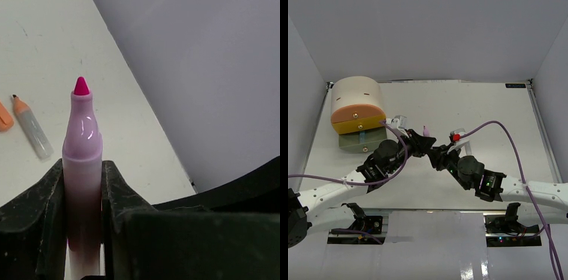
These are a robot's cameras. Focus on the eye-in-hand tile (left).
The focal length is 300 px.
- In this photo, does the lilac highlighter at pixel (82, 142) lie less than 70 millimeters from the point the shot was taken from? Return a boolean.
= False
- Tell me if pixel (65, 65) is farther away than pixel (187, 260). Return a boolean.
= True
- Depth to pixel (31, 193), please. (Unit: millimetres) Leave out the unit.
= 95
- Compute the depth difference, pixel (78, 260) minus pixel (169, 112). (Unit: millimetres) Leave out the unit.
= -632
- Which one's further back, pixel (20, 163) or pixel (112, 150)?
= pixel (112, 150)
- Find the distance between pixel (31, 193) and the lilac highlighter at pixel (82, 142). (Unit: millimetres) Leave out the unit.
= 24
